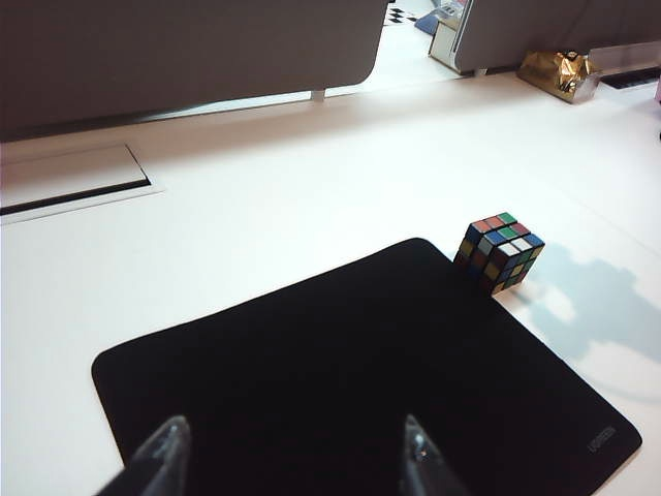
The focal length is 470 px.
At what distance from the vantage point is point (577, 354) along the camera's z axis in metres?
0.458

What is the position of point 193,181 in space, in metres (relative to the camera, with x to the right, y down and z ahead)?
(-0.175, -0.082, 0.565)

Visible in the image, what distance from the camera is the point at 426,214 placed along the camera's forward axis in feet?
1.938

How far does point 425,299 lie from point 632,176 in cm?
51.1

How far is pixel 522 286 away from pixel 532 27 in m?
0.681

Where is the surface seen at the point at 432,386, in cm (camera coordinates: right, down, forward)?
(7.9, 11.8, 40.1)

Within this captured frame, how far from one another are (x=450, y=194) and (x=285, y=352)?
1.135 ft

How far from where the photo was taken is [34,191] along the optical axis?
50.5 cm

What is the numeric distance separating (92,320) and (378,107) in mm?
574

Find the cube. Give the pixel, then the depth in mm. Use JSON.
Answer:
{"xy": [499, 251], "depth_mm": 468}

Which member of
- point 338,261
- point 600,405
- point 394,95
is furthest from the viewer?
point 394,95

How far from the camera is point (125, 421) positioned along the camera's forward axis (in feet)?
1.113

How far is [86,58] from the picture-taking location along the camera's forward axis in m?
0.539

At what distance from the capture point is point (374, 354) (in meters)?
0.416

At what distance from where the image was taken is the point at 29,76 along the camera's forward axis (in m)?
0.519

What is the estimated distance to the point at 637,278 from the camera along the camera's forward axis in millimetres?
563

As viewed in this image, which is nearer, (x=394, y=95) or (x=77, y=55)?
(x=77, y=55)

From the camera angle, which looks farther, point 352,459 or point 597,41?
point 597,41
